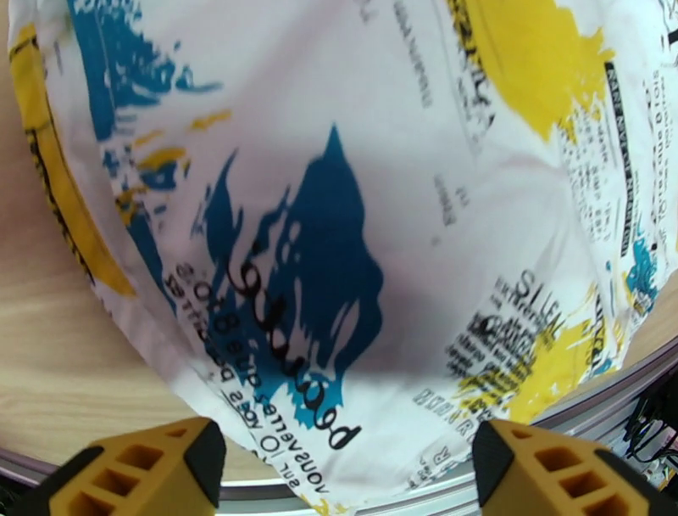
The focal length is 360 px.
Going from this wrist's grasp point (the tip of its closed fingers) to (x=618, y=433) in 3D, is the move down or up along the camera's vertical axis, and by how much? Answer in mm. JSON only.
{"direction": "down", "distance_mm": 131}

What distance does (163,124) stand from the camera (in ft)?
0.287

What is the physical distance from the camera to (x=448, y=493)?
0.603ft

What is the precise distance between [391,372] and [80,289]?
0.376 feet

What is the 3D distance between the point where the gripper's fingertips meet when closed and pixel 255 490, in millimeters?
93

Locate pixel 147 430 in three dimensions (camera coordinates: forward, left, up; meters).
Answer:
(0.074, 0.051, -0.043)

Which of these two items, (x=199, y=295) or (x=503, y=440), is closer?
(x=503, y=440)

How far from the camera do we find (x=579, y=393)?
192 mm

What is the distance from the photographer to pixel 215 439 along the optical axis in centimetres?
9.1

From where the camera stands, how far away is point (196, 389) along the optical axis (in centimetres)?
11.6

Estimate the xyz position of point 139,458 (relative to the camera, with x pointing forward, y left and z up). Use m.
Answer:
(0.070, 0.053, -0.050)

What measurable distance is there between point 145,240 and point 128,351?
0.045 m

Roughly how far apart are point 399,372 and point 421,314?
0.074 ft

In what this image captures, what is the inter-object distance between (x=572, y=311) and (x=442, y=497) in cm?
14.7

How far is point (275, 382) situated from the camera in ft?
0.378

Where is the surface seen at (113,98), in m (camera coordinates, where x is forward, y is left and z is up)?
(0.081, 0.070, 0.051)

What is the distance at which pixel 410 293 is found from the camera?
0.362 feet

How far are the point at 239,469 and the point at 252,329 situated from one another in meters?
0.081

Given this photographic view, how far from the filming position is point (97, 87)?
0.256 feet

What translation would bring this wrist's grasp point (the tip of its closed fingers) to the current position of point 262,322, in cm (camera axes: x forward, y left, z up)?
(1.7, 2.7, 3.1)

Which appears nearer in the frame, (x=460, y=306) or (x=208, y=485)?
(x=208, y=485)

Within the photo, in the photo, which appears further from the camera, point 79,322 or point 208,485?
point 79,322

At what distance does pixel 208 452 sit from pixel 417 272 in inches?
3.26

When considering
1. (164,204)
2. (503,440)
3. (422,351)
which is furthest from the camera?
(422,351)

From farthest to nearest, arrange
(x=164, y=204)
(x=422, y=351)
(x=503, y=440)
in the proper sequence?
(x=422, y=351), (x=164, y=204), (x=503, y=440)

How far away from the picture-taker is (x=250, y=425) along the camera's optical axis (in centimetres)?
12.0

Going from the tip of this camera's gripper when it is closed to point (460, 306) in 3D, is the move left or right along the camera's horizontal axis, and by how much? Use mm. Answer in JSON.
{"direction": "right", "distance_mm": 36}
